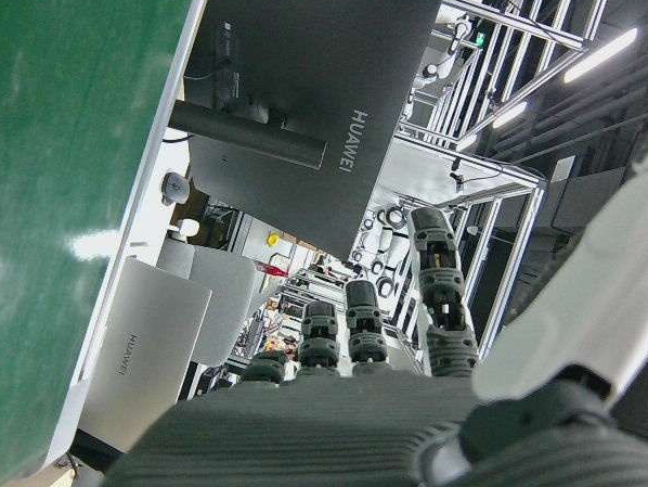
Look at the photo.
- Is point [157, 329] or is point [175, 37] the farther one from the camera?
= point [157, 329]
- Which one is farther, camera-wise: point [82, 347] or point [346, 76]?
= point [346, 76]
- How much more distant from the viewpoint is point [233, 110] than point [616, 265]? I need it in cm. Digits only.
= 67.7
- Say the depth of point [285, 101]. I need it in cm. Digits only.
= 69.7
